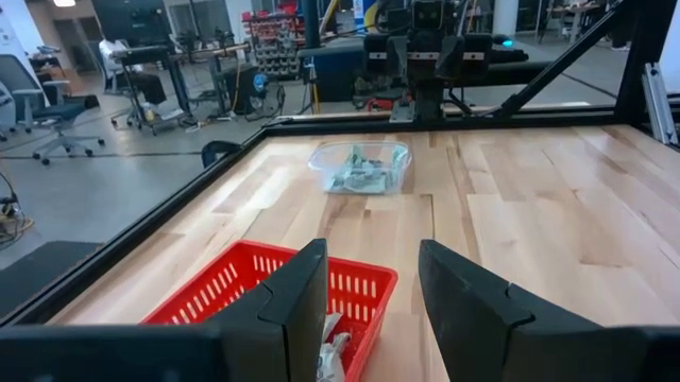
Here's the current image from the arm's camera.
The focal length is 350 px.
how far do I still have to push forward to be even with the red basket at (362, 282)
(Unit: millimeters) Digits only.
135
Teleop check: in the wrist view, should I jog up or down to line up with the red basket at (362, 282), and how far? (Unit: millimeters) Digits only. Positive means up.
-103
